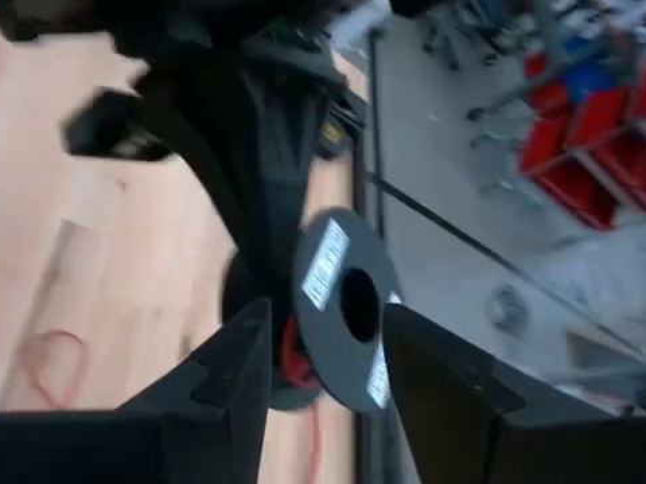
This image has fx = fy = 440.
Q1. Which is closest to the camera between pixel (x=495, y=157) and pixel (x=481, y=281)?
Options: pixel (x=481, y=281) | pixel (x=495, y=157)
A1. pixel (x=481, y=281)

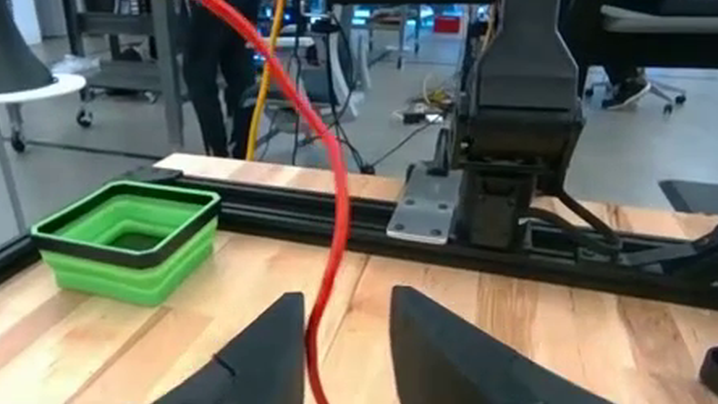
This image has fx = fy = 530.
Q2. Which is closest to the camera between pixel (x=21, y=277) and pixel (x=587, y=65)?
Options: pixel (x=587, y=65) | pixel (x=21, y=277)
A2. pixel (x=21, y=277)

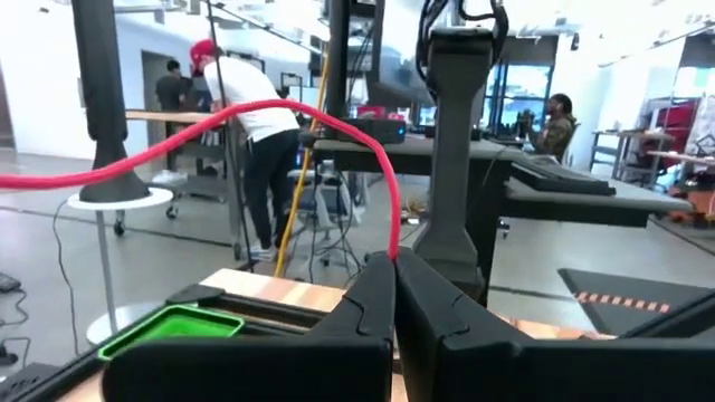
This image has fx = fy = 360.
Q3. Which is closest to the camera between pixel (x=91, y=67) and pixel (x=196, y=242)?
Options: pixel (x=91, y=67) | pixel (x=196, y=242)
A3. pixel (x=91, y=67)

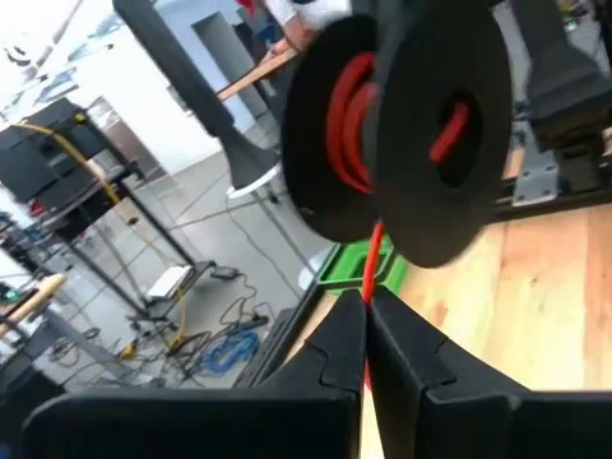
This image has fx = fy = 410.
Q4. Which is closest to the camera between pixel (x=94, y=372) and pixel (x=367, y=98)?
Options: pixel (x=367, y=98) | pixel (x=94, y=372)
A4. pixel (x=367, y=98)

